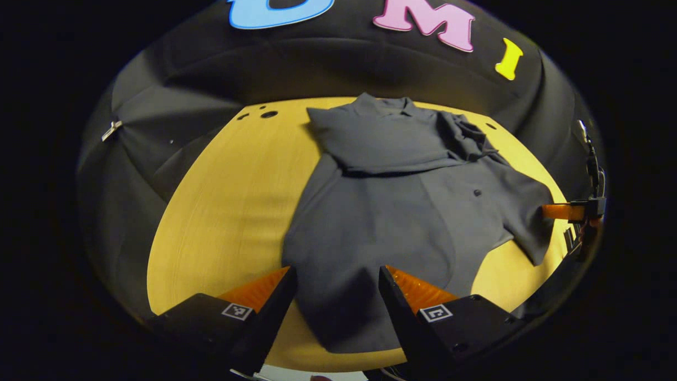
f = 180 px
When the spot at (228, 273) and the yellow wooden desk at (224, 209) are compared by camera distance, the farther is the yellow wooden desk at (224, 209).
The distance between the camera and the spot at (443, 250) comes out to 0.166 meters.
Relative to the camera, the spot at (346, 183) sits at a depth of 0.251 meters.
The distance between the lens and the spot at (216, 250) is 0.179 meters.
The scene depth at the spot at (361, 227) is 0.197 meters.
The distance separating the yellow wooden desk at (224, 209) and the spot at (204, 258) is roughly 0.090 meters.
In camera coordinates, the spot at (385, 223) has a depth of 0.199 meters.
